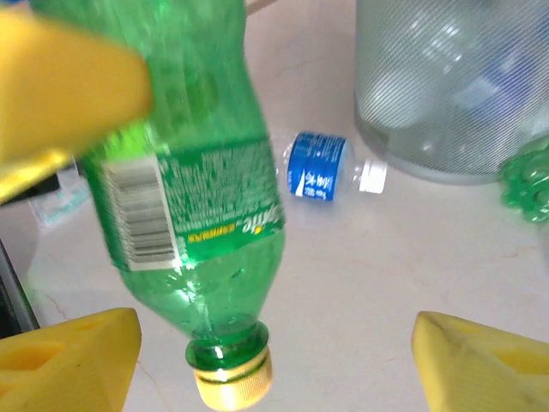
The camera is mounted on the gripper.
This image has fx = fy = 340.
Operator: In gripper coordinates, how is the yellow cap offset from the fingertips in millimeters? Number only. Positive means right and up and forward.
Robot: (-16, -30, 2)
Operator: The barcode, relative to the gripper: left side or right side?
Robot: left
Operator: How far left or right of the fingertips is the blue label @ (315, 158) in millimeters? Number only. Count right as positive.
Robot: 35
Operator: Is the green bottle @ (182, 180) left or right of the robot hand?
Robot: left
